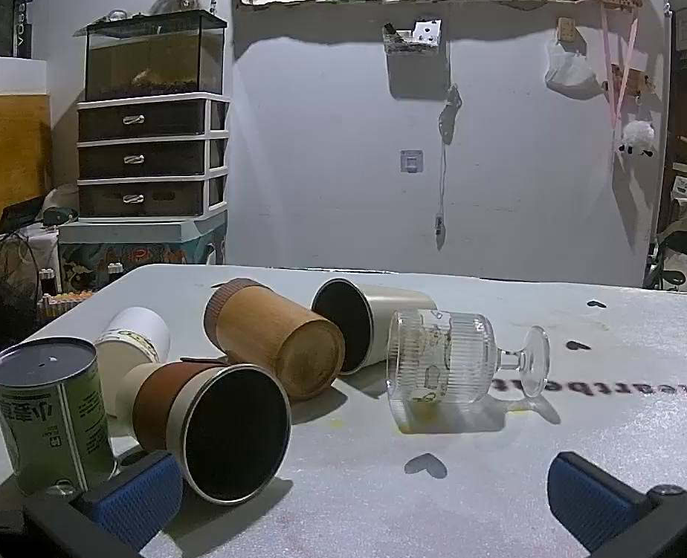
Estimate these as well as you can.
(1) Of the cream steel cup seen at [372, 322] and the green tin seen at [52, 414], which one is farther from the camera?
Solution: The cream steel cup
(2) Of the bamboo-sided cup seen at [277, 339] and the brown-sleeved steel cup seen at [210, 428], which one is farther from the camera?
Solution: The bamboo-sided cup
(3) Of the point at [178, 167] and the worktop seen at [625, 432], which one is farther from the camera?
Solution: The point at [178, 167]
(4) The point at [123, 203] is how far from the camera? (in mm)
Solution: 1205 mm
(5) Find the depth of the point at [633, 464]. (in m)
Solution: 0.337 m
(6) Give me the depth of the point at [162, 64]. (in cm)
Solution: 115.4 cm
